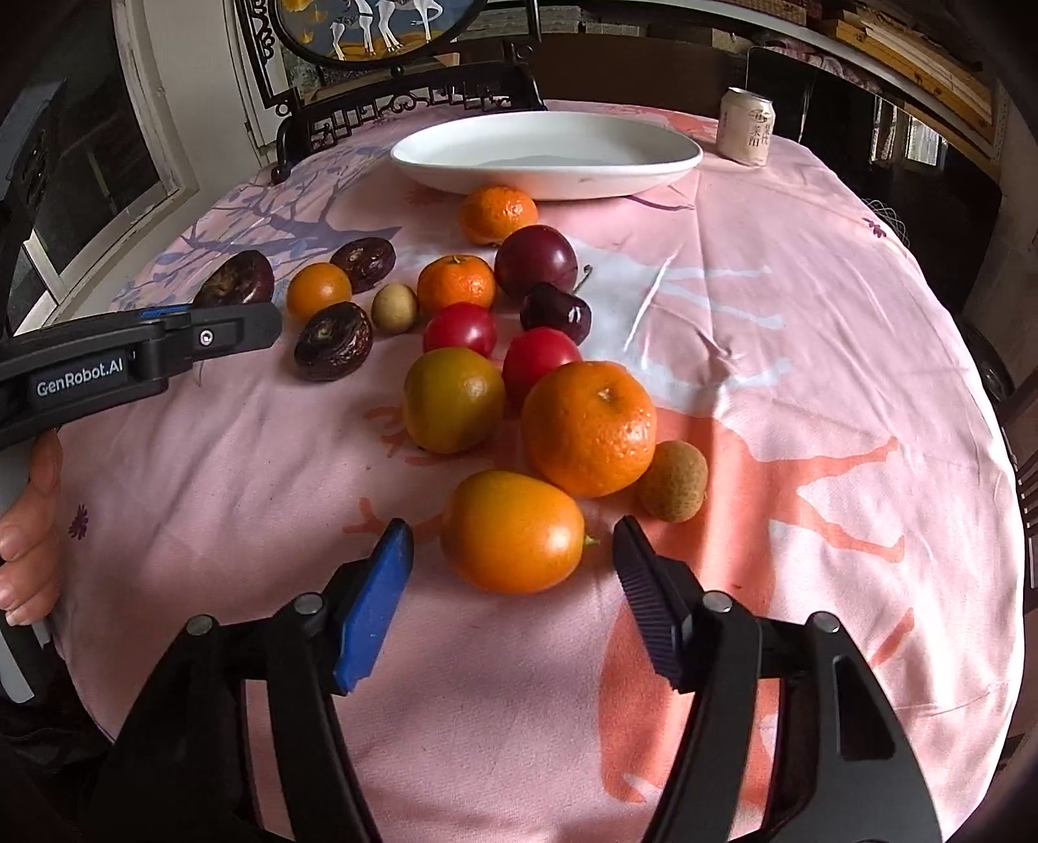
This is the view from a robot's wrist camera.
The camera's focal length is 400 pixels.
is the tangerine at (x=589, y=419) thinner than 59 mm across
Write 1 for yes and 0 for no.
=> 1
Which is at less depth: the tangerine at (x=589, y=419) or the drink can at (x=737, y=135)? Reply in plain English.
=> Between the drink can at (x=737, y=135) and the tangerine at (x=589, y=419), the nearer to the camera turns out to be the tangerine.
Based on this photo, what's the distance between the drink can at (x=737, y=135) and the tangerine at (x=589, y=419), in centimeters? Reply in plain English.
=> The vector from the drink can at (x=737, y=135) to the tangerine at (x=589, y=419) has a length of 43.5 cm.
